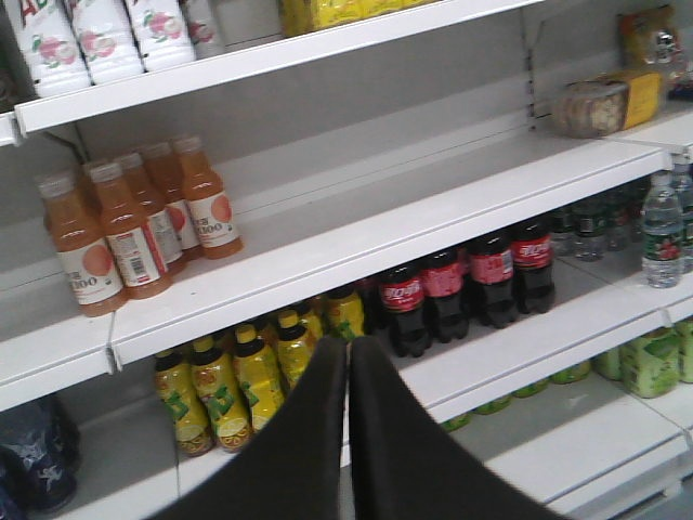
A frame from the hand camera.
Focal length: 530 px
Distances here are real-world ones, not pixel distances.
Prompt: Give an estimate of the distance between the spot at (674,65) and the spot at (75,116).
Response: ~114.8 centimetres

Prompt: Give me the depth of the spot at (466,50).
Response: ~107.3 centimetres

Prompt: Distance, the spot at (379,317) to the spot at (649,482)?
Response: ~61.7 centimetres

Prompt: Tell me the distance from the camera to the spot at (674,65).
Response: ~112.9 centimetres

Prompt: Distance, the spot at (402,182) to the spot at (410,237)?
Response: ~27.5 centimetres

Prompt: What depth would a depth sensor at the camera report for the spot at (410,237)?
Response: ~77.8 centimetres

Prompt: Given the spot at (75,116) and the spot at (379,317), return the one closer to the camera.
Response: the spot at (75,116)

